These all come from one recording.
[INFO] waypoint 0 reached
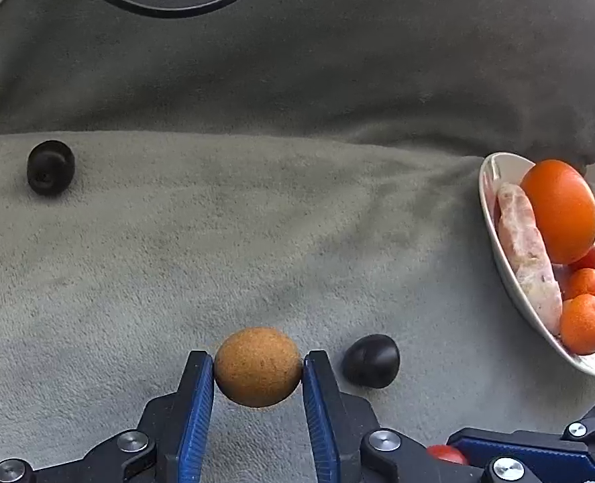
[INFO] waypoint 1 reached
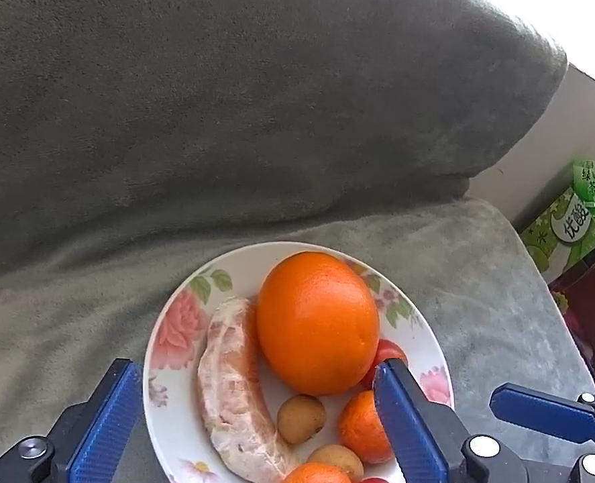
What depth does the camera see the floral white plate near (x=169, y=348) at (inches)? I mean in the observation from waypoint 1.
Close to 7.6 inches.
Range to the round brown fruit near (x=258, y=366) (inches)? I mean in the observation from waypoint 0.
Estimated at 4.5 inches.
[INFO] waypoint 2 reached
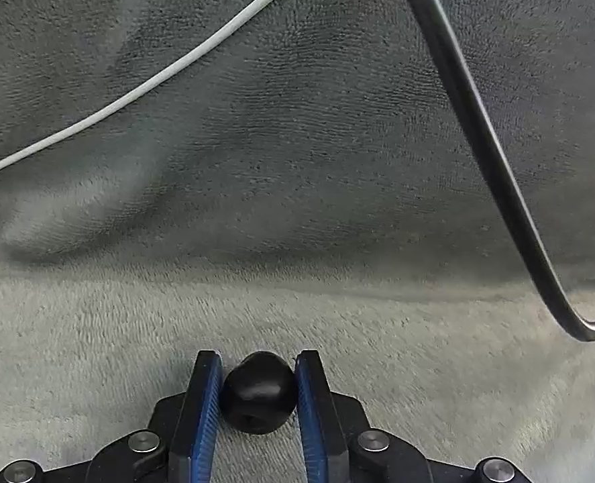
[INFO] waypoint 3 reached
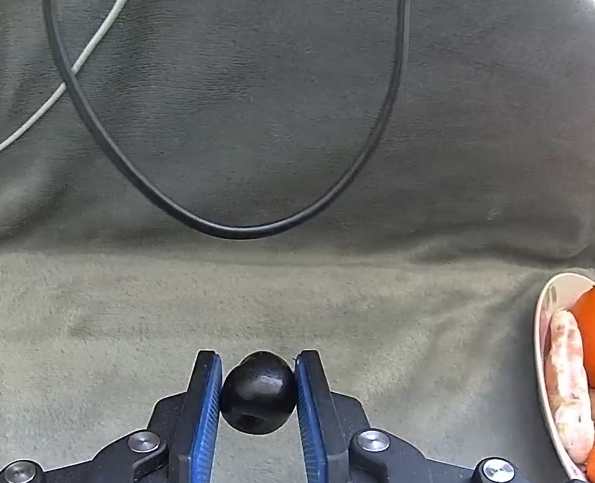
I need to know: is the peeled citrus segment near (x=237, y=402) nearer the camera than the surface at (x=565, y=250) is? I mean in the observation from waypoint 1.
yes
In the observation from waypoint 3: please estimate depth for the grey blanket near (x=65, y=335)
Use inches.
Somewhere near 6.2 inches.
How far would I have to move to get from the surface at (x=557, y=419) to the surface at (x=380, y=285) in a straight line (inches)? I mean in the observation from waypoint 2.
Looks like 4.7 inches.
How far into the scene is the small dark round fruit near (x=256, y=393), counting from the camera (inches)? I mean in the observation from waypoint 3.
About 4.2 inches from the camera.
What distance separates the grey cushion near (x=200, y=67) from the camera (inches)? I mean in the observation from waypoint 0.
Roughly 8.5 inches from the viewpoint.
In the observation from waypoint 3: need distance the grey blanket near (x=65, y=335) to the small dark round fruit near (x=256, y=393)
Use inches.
roughly 4.1 inches
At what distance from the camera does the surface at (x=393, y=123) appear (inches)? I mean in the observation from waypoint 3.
The camera is 7.6 inches from the surface at (x=393, y=123).
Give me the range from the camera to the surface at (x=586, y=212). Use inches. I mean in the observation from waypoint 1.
It's about 23.7 inches away.
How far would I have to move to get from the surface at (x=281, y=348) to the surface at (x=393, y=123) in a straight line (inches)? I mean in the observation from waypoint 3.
Just about 4.8 inches.
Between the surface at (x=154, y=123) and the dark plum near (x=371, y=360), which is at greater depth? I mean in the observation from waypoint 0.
That's the surface at (x=154, y=123).
